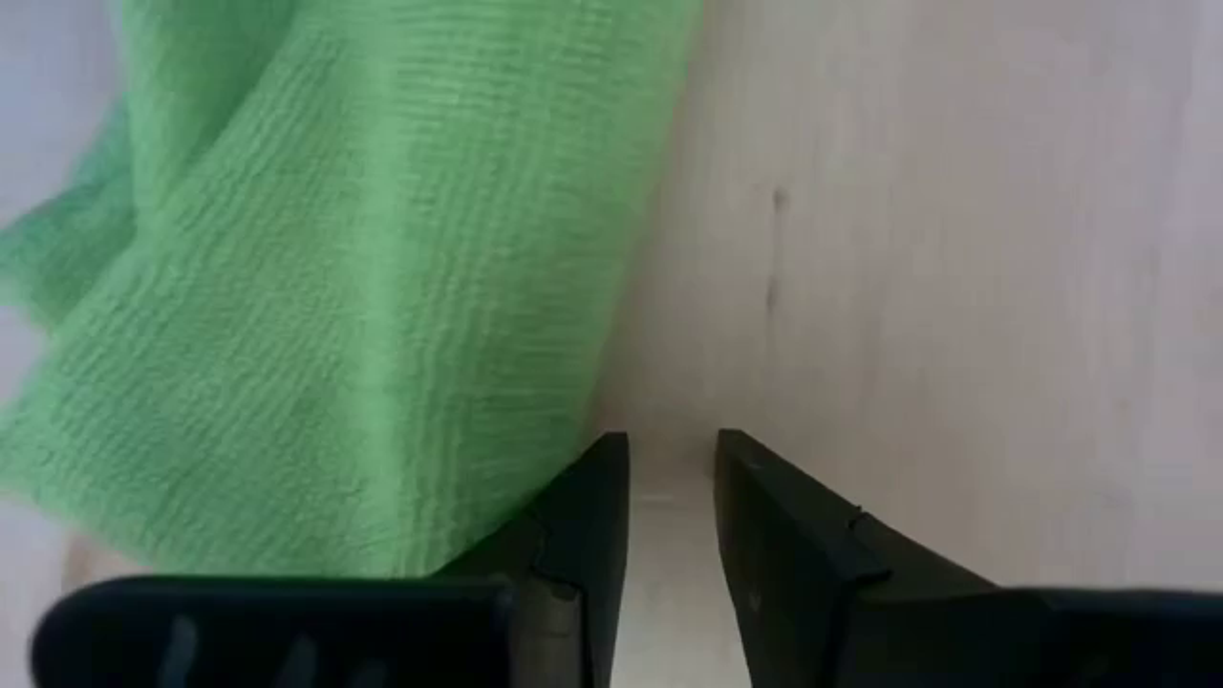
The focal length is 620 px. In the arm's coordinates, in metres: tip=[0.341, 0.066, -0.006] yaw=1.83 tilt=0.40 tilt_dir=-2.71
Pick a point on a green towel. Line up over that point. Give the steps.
Green towel: pixel (316, 268)
Spot straight below the gripper: (673, 454)
Offset right in the image ≈ -0.063 m
Offset up in the image ≈ 0.033 m
Image right, in the arm's axes = (cos(yaw), sin(yaw)) = (cos(1.83), sin(1.83)) = (-0.256, 0.967)
Image up, in the arm's axes = (-sin(yaw), cos(yaw)) = (-0.967, -0.256)
Move = offset right × image right + offset up × image up = -0.063 × (-0.256, 0.967) + 0.033 × (-0.967, -0.256) = (-0.016, -0.069) m
Goal = tip + move = (0.341, 0.066) + (-0.016, -0.069) = (0.325, -0.003) m
Distance to move = √((-0.016)² + (-0.069)²) = 0.071 m
Lined up to begin with (within 0.02 m)? 0.071 ≥ 0.02, so no
